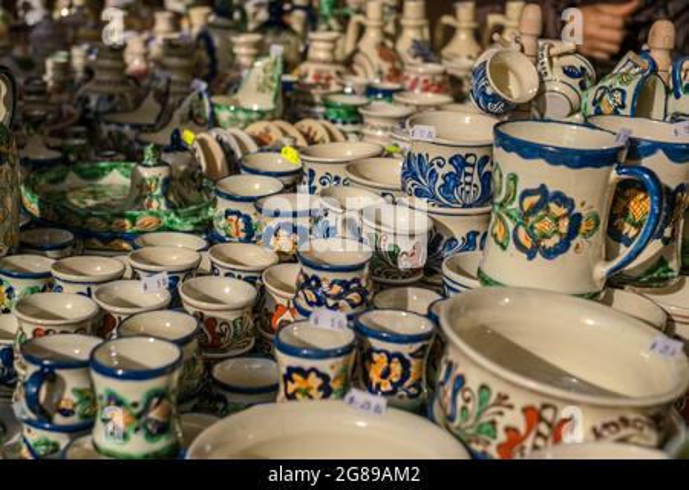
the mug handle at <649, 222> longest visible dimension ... 7.7 centimetres.
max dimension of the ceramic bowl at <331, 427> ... 16.2 centimetres.
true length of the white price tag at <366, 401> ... 2.7 centimetres.
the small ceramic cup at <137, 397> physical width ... 5.0 centimetres.
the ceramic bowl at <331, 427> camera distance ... 84.2 centimetres.
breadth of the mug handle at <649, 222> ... 3.8 centimetres.
